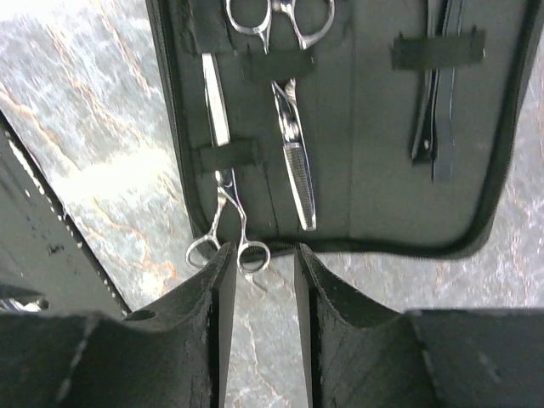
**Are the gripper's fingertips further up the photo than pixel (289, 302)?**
Yes.

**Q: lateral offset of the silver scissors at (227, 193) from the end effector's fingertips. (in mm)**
Left 25 millimeters.

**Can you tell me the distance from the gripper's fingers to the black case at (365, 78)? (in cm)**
Roughly 12.7 centimeters.

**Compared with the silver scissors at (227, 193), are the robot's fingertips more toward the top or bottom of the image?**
Bottom.

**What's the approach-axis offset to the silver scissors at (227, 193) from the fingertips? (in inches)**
Roughly 2.5 inches.

